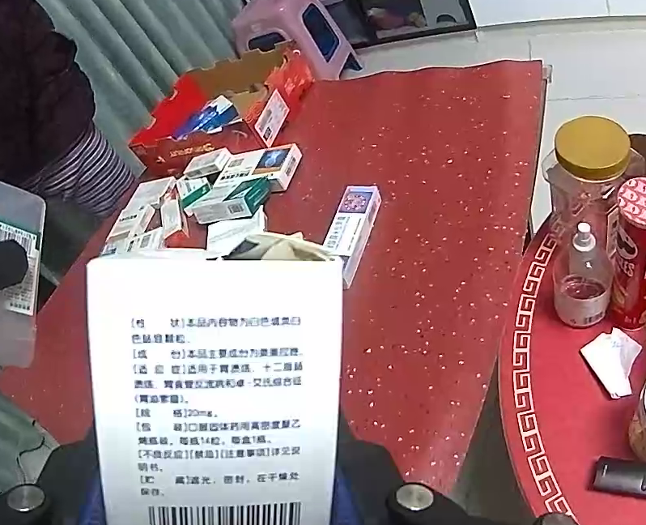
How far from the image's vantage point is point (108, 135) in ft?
4.849

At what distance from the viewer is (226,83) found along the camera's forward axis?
101.5cm

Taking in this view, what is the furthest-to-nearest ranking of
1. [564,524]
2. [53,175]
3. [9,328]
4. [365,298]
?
[53,175], [365,298], [9,328], [564,524]

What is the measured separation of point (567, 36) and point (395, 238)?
1.613 m

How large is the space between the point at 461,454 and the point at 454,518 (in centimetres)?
35.5

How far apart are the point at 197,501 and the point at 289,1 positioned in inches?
75.57

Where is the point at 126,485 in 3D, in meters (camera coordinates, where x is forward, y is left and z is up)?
(0.083, 0.036, -0.043)

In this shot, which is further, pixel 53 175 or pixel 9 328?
pixel 53 175

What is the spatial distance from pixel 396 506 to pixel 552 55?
6.283ft

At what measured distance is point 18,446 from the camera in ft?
4.118

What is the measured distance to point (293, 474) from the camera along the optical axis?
9.0 centimetres

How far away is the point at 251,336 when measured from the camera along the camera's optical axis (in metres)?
0.089

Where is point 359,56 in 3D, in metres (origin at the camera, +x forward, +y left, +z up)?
(2.089, -0.189, 0.907)

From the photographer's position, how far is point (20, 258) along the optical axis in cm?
17.2

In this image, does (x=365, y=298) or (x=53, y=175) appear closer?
(x=365, y=298)

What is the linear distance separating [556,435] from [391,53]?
1.843 m

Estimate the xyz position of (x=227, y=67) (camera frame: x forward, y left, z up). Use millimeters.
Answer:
(976, 188, 409)

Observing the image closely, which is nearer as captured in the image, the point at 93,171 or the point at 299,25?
the point at 93,171

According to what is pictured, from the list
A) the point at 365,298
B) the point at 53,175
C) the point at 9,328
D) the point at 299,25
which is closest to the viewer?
the point at 9,328

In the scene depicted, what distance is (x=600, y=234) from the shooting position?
572 millimetres

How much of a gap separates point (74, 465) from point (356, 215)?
538 mm

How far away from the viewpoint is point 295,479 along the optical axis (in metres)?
0.091

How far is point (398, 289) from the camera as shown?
1.768 ft
